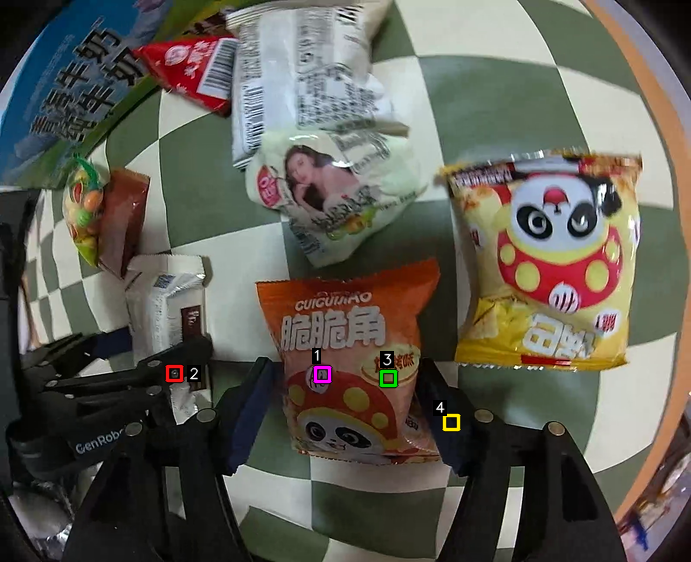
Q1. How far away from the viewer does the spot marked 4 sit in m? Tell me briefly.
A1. Roughly 0.073 metres.

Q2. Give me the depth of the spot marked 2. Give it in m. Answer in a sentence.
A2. Its depth is about 0.109 metres.

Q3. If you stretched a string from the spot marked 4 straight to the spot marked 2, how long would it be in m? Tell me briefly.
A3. About 0.123 metres apart.

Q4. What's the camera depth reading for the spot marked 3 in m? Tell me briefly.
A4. 0.089 metres from the camera.

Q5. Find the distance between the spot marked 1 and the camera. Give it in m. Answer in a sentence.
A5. It's 0.099 metres away.

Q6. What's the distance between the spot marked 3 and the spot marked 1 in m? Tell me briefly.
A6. Close to 0.026 metres.

